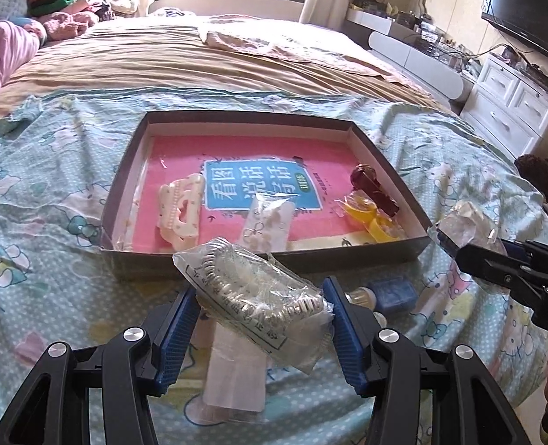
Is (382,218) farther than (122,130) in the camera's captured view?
No

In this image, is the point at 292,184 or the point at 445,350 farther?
the point at 292,184

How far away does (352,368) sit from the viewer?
0.075 metres

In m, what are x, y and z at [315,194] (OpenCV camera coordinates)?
(0.047, -0.031, 0.300)

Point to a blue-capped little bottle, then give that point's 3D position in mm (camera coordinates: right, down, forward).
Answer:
(388, 294), at (95, 59, 206)

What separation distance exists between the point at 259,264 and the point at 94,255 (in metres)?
0.171

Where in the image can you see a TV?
(533, 16)

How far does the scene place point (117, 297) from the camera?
0.179 m

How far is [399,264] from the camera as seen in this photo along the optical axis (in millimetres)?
260

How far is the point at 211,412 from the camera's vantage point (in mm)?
139

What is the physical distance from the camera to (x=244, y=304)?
0.096 metres

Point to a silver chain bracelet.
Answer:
(260, 289)

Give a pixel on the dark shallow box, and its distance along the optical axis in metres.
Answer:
[348, 257], 0.223 metres

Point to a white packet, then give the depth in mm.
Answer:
(236, 373), 147 mm

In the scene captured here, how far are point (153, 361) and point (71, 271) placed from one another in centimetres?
17.5

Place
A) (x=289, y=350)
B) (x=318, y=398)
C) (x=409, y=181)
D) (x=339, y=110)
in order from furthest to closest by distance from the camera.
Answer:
(x=339, y=110) → (x=409, y=181) → (x=318, y=398) → (x=289, y=350)

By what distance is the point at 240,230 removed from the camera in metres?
0.247

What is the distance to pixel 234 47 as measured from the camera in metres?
0.690

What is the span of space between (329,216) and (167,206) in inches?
6.39

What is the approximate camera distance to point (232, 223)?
9.85 inches

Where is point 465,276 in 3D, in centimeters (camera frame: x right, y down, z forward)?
(22.7, 6.4, 25.9)
